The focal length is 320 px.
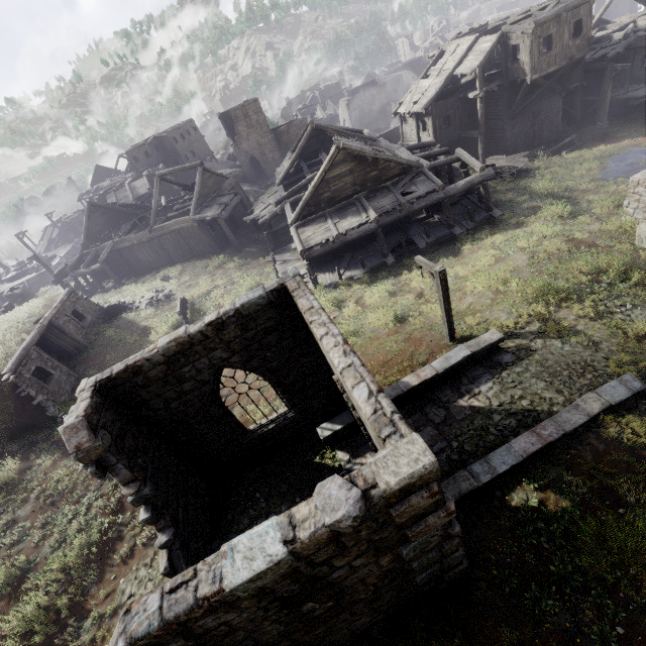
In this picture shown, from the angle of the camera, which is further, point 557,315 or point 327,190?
point 327,190

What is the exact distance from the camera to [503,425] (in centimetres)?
855

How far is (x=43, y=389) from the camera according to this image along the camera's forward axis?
14938 millimetres

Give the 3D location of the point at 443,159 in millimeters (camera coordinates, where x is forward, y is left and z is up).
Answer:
(19391, -7241, 9786)

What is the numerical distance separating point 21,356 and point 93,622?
39.0 feet

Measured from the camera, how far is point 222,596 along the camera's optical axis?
3.59 m

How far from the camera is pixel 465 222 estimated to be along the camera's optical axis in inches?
766

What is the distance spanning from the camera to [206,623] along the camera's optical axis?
3799mm

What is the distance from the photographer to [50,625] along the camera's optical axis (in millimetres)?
8539

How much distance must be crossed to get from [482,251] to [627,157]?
13.7 meters

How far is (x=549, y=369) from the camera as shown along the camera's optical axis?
9336 millimetres

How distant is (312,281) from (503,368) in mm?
12032

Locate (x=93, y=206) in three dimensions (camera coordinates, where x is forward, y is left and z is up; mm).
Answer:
(33219, 23616, 11990)

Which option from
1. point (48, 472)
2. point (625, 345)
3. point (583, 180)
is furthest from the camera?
point (583, 180)

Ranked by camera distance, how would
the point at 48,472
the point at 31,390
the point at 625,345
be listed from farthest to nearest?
the point at 31,390 → the point at 48,472 → the point at 625,345

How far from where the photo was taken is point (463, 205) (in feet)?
67.6

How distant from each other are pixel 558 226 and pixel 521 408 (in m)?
11.8

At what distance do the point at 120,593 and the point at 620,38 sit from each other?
4489cm

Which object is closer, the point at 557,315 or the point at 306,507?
the point at 306,507

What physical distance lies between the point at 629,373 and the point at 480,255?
9331mm

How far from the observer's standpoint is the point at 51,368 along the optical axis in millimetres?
15992

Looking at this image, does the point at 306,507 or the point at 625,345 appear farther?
the point at 625,345

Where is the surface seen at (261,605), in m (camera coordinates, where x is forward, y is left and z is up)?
(4.07, 0.77, -3.55)
